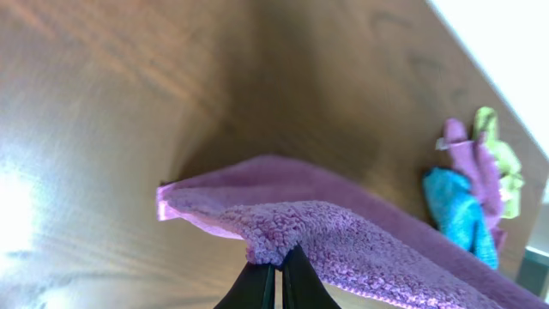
For my depth test, please say which of the surface at (78, 62) and the surface at (222, 198) is the farther object.
Answer:
The surface at (222, 198)
For my depth test, please say which of the surface at (37, 39) and the surface at (498, 204) is the farther object.
Answer:
The surface at (498, 204)
For my depth test, please say which of the surface at (81, 172) and the surface at (450, 52) is the farther object.
Answer:
The surface at (450, 52)
What is the true 3D distance from the surface at (134, 215) to the surface at (78, 62) (millimeters)? No need to be exact.
Answer:
Approx. 154 mm
Quick sanity check: the surface at (134, 215) more than 100 mm out from the camera?
Answer:
Yes
Let me check the distance from the surface at (37, 39) to the surface at (222, 198). (in millimeters) No need to be exact.
Answer:
Approx. 219 mm
